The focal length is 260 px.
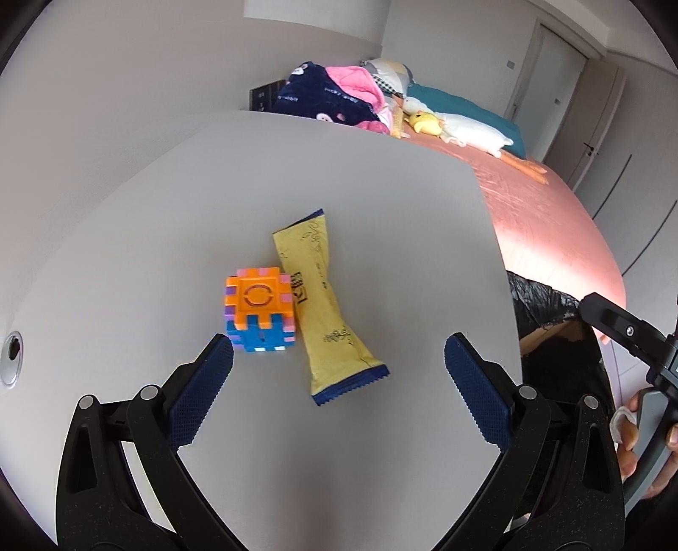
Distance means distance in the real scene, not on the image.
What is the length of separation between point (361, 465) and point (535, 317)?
46.4cm

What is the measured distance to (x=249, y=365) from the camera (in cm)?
15.3

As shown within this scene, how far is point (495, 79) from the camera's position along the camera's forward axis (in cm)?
192.3

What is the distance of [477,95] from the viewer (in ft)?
6.993

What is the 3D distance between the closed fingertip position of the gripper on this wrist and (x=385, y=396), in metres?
0.060

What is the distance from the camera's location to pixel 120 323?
0.146 metres

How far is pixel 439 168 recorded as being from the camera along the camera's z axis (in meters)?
0.383

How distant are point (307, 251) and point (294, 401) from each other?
100 mm

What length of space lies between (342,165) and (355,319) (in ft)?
0.751

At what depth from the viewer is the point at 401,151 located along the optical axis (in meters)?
0.396

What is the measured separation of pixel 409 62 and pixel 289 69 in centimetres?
237.6

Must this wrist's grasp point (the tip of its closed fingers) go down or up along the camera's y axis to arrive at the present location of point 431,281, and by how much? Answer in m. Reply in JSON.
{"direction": "up", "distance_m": 0.025}

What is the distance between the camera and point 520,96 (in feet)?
8.307

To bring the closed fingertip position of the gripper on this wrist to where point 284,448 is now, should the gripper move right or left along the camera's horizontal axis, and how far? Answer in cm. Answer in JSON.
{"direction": "left", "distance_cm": 3.2}

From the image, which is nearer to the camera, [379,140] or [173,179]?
[173,179]

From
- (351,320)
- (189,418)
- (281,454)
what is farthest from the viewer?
(351,320)

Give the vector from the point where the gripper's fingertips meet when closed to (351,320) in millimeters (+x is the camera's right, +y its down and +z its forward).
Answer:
(8, 1, 56)

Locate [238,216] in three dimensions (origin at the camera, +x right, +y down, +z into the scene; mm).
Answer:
(-99, -52, 238)

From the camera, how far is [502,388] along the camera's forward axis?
0.065 metres

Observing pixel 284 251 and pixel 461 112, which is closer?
pixel 284 251

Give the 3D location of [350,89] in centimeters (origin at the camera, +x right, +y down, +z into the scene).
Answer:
(2.5, -44.7, 53.5)

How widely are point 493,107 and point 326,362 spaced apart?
10.848 ft

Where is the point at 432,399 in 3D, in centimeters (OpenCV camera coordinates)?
(6.3, 8.8, 15.5)

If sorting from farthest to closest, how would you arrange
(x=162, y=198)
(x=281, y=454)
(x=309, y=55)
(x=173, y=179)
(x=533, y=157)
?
(x=533, y=157), (x=309, y=55), (x=173, y=179), (x=162, y=198), (x=281, y=454)

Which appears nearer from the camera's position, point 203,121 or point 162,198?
point 162,198

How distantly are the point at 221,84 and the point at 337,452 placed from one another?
558 millimetres

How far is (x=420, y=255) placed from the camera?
242 millimetres
